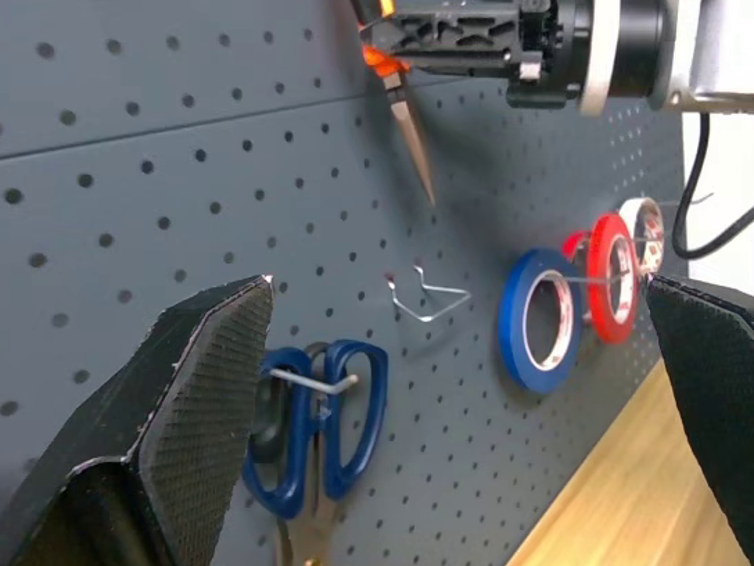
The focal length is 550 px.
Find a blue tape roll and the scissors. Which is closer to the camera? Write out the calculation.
Blue tape roll: pixel (542, 265), depth ~ 42.2 cm
Scissors: pixel (315, 480), depth ~ 27.2 cm
Comparison: 27.2 < 42.2
Closer to the camera: scissors
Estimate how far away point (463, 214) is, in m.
0.384
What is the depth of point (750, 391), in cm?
7.3
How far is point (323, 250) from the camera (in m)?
0.300
